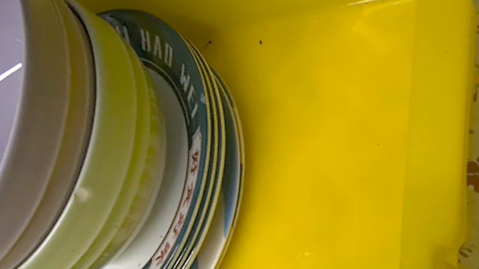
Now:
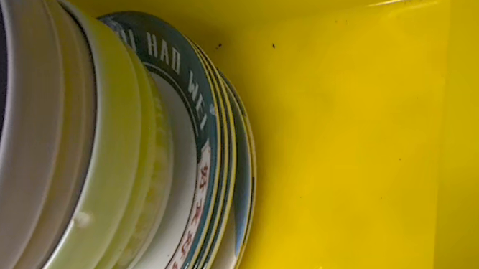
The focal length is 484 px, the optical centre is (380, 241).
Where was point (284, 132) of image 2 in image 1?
[270, 122]
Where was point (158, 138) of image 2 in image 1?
[152, 124]
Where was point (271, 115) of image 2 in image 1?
[259, 107]
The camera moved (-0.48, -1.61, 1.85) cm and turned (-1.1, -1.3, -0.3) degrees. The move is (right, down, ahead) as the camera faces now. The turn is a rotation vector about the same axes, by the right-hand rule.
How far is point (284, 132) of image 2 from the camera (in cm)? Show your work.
In image 1: (270, 122)
Lens distortion: small, but non-square pixels can throw off triangulation
Depth ≈ 28.8 cm
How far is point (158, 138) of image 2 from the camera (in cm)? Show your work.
In image 1: (152, 124)
Lens distortion: small, but non-square pixels can throw off triangulation
Depth ≈ 24.3 cm
